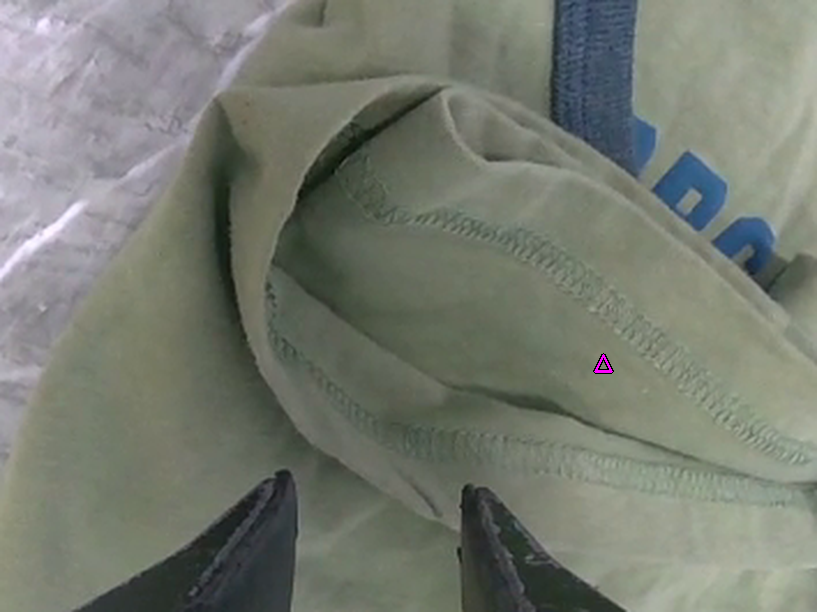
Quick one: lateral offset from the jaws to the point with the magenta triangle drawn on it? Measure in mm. The arm's lateral step to align the jaws with the point with the magenta triangle drawn on it is 45 mm right.
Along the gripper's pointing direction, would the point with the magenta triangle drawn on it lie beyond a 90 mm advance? no
